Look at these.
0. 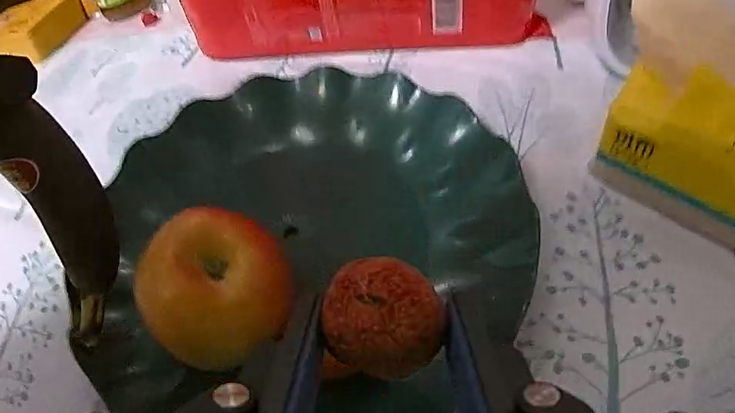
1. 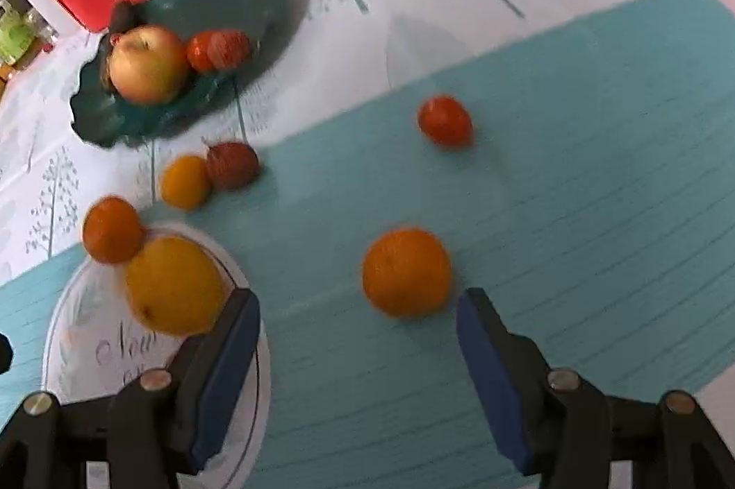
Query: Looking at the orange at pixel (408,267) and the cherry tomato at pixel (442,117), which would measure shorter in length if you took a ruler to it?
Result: cherry tomato
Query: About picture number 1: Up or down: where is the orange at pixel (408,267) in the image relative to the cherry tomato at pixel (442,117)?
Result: down
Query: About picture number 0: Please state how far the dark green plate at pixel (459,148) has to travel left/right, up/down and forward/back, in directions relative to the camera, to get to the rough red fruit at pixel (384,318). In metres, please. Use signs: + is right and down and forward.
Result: -0.041, 0.050, -0.152
